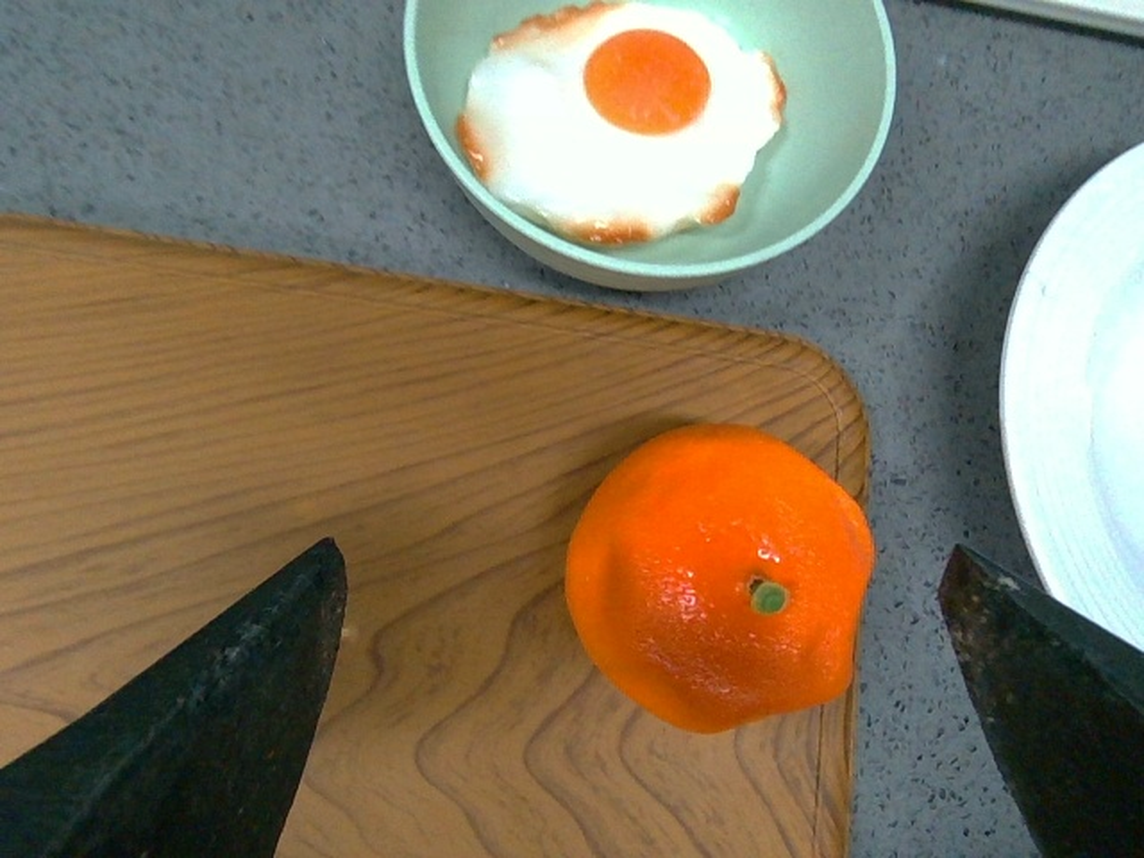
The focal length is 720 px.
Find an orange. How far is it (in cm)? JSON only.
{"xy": [719, 576], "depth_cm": 15.3}
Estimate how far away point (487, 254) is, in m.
0.232
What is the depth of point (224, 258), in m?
0.211
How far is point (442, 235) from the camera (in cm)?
23.1
